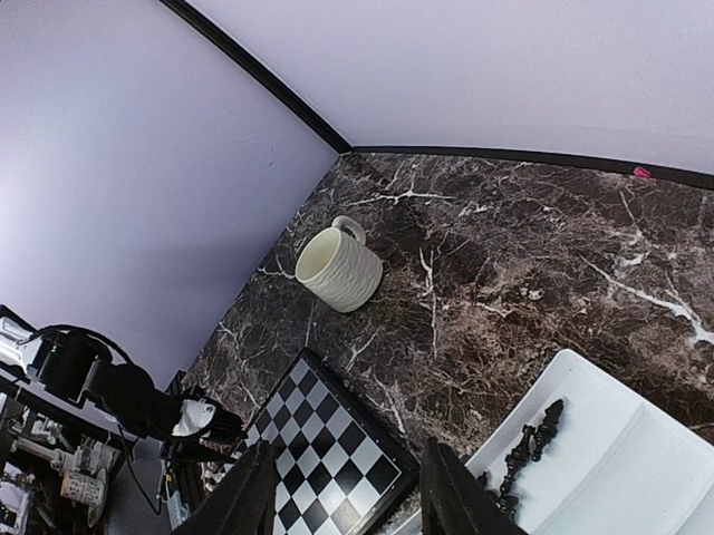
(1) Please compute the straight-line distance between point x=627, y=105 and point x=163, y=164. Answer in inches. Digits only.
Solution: 33.6
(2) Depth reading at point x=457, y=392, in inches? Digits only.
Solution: 14.0
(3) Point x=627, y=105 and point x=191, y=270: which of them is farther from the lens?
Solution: point x=191, y=270
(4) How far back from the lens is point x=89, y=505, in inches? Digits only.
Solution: 32.9
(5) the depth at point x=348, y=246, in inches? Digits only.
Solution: 20.1
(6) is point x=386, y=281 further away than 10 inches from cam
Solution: yes
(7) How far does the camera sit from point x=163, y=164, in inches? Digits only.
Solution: 30.5
